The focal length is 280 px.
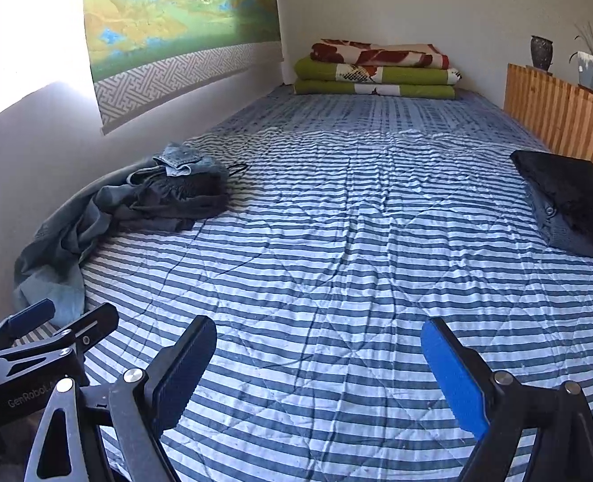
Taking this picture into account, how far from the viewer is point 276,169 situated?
64.6 centimetres

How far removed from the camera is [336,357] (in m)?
0.27

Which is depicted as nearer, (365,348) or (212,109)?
(365,348)

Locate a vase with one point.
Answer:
[542, 51]

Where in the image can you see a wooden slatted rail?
(584, 129)

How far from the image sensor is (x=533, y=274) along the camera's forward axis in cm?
28.8

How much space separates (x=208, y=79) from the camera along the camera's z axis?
1.06 meters

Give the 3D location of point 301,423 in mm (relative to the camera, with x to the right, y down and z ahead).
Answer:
(2, 175, 223)

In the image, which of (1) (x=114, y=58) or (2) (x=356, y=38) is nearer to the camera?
(1) (x=114, y=58)

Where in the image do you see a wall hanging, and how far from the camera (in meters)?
(173, 22), 0.751 meters

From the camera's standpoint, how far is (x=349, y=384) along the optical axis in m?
0.24

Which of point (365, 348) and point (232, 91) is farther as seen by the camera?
point (232, 91)

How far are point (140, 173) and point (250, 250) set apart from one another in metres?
0.31

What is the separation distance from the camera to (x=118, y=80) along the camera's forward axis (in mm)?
614

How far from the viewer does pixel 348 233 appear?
0.42m

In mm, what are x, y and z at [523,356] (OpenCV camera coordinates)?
(255, 134, 211)

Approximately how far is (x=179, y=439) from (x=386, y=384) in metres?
0.23

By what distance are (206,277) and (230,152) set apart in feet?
1.73

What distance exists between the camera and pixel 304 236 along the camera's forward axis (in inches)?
17.00

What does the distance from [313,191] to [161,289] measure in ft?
1.10
